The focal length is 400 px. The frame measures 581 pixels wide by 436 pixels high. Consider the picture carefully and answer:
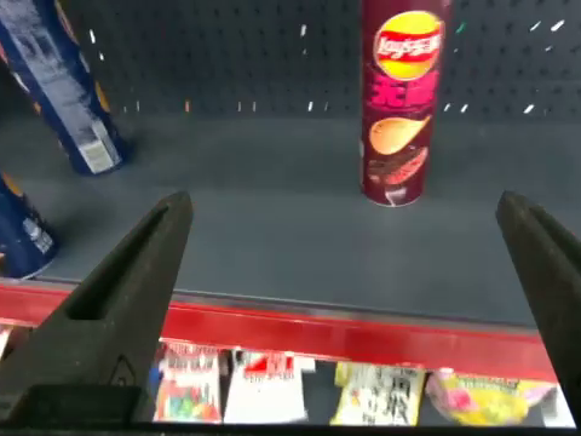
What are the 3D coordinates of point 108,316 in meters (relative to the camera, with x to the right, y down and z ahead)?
(-0.038, 0.021, 0.085)

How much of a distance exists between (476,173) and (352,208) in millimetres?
141

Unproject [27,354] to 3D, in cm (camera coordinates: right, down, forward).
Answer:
(-4.7, 2.5, 7.5)

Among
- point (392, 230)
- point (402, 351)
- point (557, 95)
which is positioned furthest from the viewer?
point (557, 95)

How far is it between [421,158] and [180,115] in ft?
1.16

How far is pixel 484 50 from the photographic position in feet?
1.42

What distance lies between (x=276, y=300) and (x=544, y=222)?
248mm

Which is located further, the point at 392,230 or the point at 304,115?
the point at 304,115

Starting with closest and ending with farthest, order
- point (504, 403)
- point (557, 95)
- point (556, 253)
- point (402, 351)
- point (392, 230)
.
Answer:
point (556, 253)
point (402, 351)
point (392, 230)
point (557, 95)
point (504, 403)

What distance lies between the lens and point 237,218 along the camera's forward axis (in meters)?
0.41

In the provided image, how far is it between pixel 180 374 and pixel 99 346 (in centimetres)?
69.6

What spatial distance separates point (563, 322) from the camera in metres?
0.09

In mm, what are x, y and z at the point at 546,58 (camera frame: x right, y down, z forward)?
(287, -178, 427)

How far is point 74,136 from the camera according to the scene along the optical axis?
0.44 metres

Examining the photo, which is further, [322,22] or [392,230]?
[322,22]

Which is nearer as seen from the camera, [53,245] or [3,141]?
[53,245]

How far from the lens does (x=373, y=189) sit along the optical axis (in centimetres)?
38.8

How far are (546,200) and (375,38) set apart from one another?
0.24 metres

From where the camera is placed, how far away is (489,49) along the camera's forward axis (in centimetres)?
43.1

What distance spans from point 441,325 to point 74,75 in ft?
1.38

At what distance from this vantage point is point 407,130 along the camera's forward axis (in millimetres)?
326

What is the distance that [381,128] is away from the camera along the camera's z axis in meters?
0.33

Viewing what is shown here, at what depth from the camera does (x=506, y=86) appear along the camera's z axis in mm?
453
